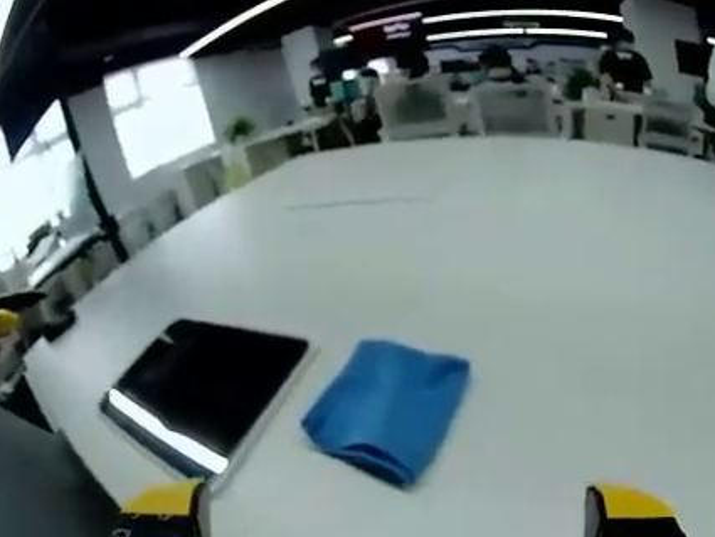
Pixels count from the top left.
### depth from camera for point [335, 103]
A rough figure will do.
Depth: 4.3 m.

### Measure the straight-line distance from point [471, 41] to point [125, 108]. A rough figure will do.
4.9 m or so.

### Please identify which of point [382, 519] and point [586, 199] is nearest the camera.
It looks like point [382, 519] is nearer.

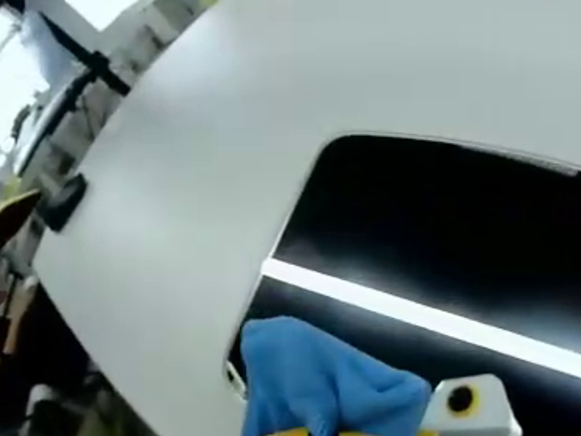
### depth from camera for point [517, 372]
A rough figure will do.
Depth: 0.1 m.

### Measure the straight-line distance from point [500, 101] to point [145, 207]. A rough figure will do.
0.3 m or so.

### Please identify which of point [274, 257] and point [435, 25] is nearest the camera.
It looks like point [274, 257] is nearer.

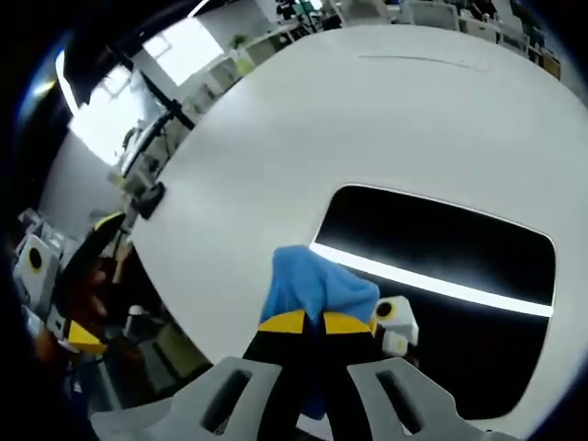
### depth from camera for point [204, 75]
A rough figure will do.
Depth: 3.1 m.

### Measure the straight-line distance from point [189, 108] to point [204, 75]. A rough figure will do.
0.9 m or so.

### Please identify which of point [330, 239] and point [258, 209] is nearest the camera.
It looks like point [330, 239] is nearer.

